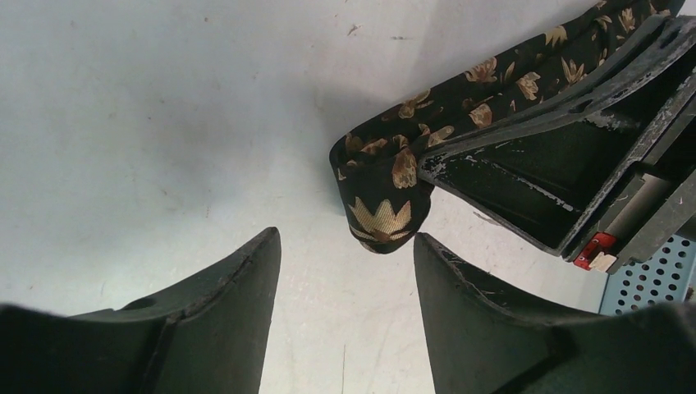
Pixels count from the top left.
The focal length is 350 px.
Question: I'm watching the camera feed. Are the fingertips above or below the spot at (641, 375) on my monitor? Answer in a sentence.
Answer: The fingertips appear above the spot at (641, 375) in the image.

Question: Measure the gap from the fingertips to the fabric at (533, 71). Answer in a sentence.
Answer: The fabric is located 21.5 centimeters from the end effector's fingertips.

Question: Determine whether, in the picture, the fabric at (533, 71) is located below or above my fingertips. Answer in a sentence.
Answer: The fabric at (533, 71) appears above the fingertips in the picture.

